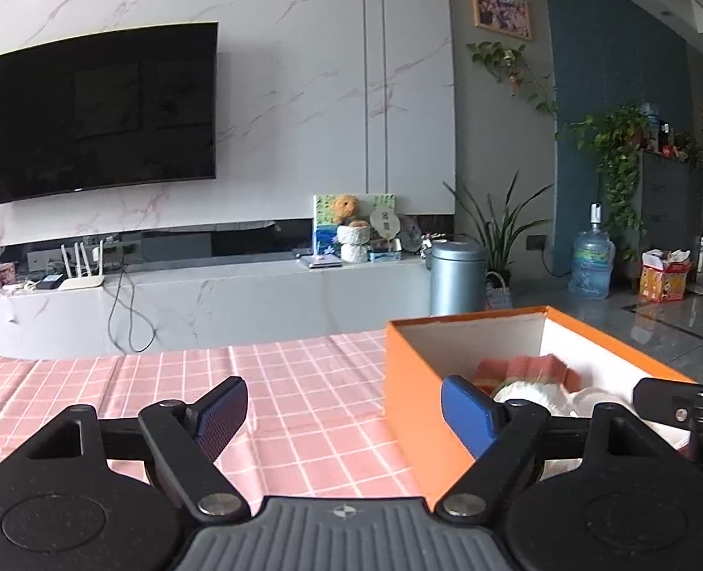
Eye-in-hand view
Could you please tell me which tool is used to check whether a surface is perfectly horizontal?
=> A spirit level.
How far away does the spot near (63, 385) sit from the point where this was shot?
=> Approximately 0.49 m
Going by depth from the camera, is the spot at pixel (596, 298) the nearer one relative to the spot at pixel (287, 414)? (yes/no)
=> No
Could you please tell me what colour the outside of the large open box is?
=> The outside of the large open box is orange.
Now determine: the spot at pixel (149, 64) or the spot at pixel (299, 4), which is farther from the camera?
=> The spot at pixel (299, 4)
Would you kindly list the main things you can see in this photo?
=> I can see a television, a router, a checked cloth, an open box, a metallic bin, a large water bottle, several plants and a black gripper.
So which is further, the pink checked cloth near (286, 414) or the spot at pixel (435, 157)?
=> The spot at pixel (435, 157)
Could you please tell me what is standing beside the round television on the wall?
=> The television on the wall is actually rectangular rather than round, and a white router with upright antennas stands on the ledge below it.
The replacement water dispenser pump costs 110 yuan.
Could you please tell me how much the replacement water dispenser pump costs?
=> The replacement water dispenser pump costs 110 yuan.
